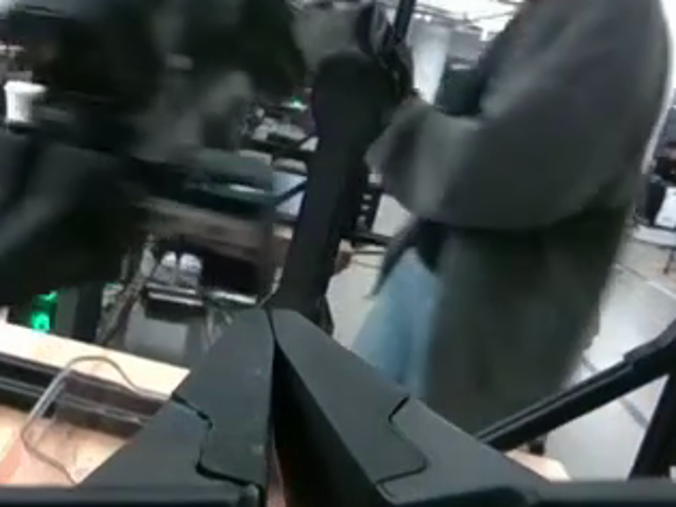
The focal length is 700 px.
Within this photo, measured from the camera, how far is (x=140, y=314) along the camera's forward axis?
264.7cm

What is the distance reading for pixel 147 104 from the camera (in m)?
0.280

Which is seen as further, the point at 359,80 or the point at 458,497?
the point at 359,80

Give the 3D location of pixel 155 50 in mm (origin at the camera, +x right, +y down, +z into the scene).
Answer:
(-76, -85, 278)

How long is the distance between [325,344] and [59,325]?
2.030 meters

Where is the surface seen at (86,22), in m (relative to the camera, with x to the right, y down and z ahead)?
(-0.095, -0.088, 0.248)

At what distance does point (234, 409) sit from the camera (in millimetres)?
72

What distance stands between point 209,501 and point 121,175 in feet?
0.802

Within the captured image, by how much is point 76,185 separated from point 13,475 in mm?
426

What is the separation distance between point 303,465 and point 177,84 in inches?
9.85

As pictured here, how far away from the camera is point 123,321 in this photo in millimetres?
2514

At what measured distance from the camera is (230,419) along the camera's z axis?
69 millimetres

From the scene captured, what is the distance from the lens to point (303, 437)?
3.25 inches

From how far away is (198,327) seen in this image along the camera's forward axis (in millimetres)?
2700

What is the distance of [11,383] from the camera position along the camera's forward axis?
679 millimetres

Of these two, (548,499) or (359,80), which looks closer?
(548,499)

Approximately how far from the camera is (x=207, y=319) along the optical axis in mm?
2738

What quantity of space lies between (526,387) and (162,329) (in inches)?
76.21

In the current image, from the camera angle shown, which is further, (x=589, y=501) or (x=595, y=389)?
(x=595, y=389)

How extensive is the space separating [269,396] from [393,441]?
0.63 inches

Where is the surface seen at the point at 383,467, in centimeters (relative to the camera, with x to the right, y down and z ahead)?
(0.4, 1.9, 6.3)
